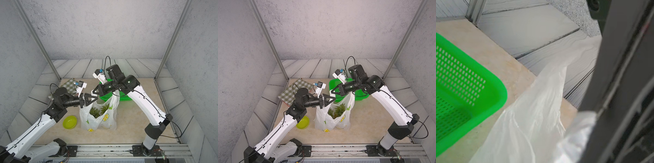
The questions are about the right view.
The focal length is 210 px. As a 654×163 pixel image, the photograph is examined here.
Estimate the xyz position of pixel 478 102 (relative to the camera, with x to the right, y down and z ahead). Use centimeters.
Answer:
(-13.7, 4.5, 54.7)

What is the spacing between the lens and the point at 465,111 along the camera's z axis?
55.6 cm

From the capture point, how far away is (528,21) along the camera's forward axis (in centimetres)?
80.9

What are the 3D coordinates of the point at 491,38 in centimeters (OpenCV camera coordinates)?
(-17.5, -14.2, 87.3)

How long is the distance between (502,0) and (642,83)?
81.8 centimetres

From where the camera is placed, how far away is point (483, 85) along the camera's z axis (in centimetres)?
53.5

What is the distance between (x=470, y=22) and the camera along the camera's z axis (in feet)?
2.75

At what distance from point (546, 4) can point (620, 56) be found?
0.74 metres

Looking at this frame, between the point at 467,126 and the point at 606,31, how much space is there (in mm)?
393

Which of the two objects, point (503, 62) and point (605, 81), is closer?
point (605, 81)

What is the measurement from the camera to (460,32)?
778 mm

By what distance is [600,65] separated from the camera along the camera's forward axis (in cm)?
7.1

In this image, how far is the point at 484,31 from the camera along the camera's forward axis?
875 mm

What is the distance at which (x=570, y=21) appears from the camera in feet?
2.49

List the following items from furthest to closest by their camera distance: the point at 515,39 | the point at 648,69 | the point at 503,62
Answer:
the point at 515,39, the point at 503,62, the point at 648,69

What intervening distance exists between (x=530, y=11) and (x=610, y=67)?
0.76 metres

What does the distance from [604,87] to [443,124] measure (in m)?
0.50

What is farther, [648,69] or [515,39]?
[515,39]

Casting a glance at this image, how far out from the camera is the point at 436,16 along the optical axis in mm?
780

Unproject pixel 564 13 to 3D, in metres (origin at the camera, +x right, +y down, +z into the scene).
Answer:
(0.073, -0.223, 0.768)

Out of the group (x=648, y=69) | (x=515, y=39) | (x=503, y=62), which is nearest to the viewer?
(x=648, y=69)

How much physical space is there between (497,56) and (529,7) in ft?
0.62
